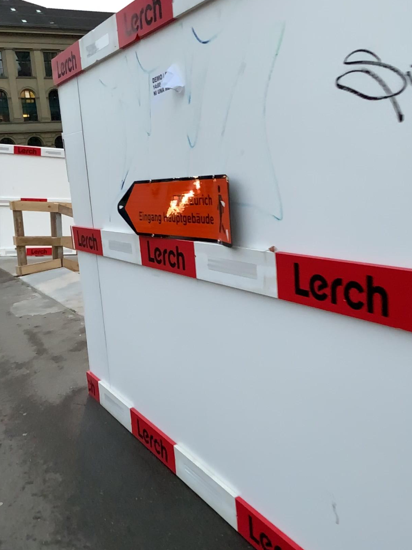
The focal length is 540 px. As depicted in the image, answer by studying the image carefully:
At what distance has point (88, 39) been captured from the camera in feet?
8.57

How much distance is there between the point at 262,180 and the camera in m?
1.70

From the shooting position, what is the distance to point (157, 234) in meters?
2.32

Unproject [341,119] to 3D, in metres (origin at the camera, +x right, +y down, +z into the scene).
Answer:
(0.34, -0.40, 1.37)

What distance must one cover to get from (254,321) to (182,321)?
511 mm

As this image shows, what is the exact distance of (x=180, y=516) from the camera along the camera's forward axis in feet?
7.44

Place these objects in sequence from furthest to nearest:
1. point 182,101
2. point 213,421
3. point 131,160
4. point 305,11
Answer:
point 131,160 → point 213,421 → point 182,101 → point 305,11

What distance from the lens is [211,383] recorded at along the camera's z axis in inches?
86.6

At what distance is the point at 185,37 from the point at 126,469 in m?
1.95

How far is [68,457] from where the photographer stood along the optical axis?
2.80m

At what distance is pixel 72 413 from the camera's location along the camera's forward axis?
3295 millimetres

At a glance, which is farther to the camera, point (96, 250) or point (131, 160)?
point (96, 250)

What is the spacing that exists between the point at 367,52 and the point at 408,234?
1.43ft

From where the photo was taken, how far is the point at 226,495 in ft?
7.24

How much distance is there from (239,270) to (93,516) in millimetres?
1241

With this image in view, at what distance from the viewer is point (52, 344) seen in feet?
14.9

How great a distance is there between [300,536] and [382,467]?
0.54m

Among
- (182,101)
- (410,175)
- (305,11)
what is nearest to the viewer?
(410,175)

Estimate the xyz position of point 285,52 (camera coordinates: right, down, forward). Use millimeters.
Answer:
(221, -619, 1492)

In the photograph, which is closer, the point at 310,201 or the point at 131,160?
the point at 310,201

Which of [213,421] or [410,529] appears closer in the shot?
[410,529]

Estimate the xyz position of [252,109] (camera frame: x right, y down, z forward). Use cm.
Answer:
(14, -51, 167)

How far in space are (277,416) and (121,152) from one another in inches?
59.7
